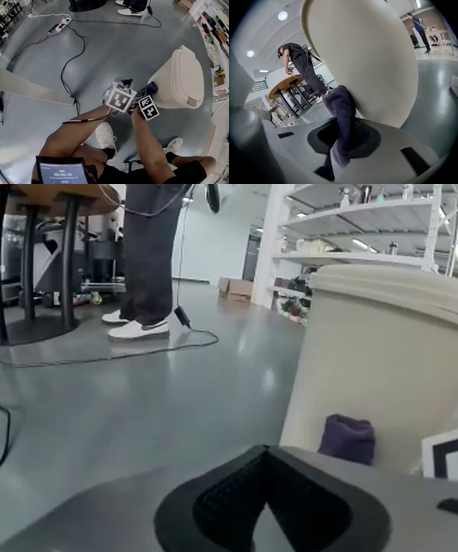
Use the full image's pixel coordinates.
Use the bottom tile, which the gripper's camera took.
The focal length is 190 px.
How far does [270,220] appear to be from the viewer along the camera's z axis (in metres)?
2.101

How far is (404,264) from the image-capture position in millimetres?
832

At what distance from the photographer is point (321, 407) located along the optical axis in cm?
27.4

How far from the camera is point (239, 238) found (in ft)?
16.325

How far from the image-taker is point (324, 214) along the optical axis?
1356mm

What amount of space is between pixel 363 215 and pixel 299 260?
3.084 ft

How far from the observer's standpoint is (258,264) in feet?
7.885

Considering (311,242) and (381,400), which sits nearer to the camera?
(381,400)

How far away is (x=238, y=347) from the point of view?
105.8 centimetres

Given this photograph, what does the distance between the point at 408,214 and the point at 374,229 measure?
24.92 inches

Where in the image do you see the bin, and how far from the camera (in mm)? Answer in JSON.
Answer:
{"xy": [395, 359], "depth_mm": 162}

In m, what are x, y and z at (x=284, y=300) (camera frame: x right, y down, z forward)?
(0.780, -0.974, 2.597)

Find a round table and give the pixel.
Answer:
[28, 186]

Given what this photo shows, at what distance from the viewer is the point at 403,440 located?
16.3 cm

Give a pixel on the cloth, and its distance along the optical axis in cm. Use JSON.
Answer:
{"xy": [346, 439], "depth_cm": 17.5}

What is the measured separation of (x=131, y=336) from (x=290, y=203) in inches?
101.87

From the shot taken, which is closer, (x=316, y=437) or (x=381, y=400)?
(x=381, y=400)

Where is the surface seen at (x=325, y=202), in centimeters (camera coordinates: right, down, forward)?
(113.9, -208.1, 173.2)

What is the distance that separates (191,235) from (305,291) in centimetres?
431.1

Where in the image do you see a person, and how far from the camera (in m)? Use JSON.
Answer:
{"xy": [152, 186], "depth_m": 0.606}

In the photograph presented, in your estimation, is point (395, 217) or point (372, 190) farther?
point (372, 190)
